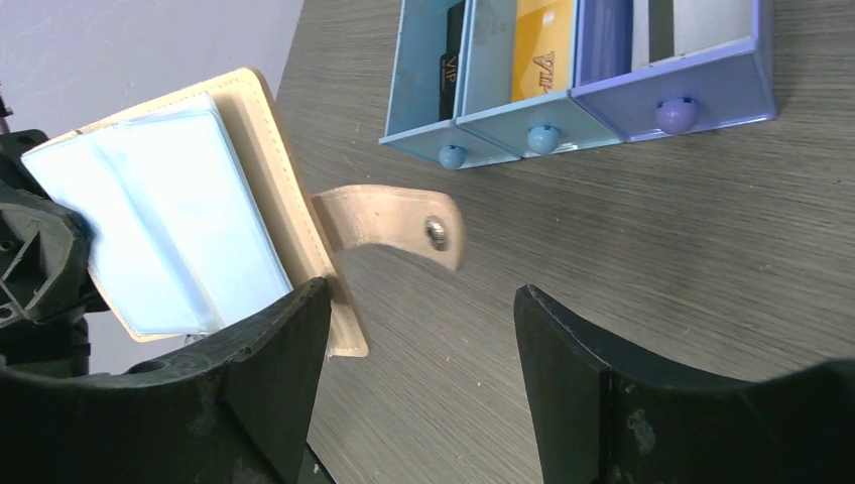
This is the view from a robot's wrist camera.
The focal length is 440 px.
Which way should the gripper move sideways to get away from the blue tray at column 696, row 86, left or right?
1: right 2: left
2
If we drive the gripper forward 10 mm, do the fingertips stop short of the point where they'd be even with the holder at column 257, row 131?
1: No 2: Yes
2
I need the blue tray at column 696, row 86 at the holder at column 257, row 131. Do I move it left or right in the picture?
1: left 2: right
1
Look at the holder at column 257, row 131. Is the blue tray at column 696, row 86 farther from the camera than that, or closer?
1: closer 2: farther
2
